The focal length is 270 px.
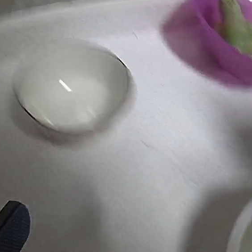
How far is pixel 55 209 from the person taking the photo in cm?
22.7

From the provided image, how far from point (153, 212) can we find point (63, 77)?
0.600ft

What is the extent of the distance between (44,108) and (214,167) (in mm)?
191

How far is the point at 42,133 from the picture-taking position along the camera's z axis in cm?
26.7

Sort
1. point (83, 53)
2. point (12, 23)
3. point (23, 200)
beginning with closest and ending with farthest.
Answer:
point (23, 200) → point (12, 23) → point (83, 53)

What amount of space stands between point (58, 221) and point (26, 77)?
17.1cm

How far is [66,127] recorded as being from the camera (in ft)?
0.901

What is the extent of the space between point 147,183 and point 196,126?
93 mm

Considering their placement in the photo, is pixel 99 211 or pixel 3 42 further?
pixel 3 42

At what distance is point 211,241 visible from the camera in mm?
229

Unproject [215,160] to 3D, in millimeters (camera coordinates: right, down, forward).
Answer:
(95, 36, 281)

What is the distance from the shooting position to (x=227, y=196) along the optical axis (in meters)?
0.259

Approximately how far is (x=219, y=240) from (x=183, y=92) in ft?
0.589

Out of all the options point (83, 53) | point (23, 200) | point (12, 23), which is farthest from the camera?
point (83, 53)

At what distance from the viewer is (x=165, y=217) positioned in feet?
0.781

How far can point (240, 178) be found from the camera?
0.273 metres

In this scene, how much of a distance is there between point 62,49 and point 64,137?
13.3cm

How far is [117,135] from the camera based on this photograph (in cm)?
28.0

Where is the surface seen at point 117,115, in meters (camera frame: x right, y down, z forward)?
(-0.009, -0.012, 0.295)

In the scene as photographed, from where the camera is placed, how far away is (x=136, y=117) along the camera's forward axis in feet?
0.972

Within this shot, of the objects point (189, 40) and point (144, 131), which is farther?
point (189, 40)

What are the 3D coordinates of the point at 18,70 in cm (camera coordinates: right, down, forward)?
(-12.9, -6.6, 30.9)

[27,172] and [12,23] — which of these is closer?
[27,172]
